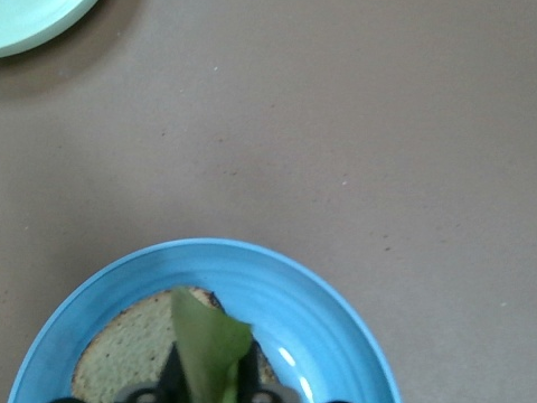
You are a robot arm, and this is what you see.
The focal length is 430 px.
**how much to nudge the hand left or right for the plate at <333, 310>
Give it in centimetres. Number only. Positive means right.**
5.6

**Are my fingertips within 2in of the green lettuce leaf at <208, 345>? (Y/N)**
Y

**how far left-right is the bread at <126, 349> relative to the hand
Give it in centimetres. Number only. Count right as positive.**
-5.0

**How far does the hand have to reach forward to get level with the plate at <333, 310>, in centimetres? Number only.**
5.6

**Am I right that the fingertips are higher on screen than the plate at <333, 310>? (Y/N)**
N

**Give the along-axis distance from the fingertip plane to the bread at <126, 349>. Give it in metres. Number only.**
0.060

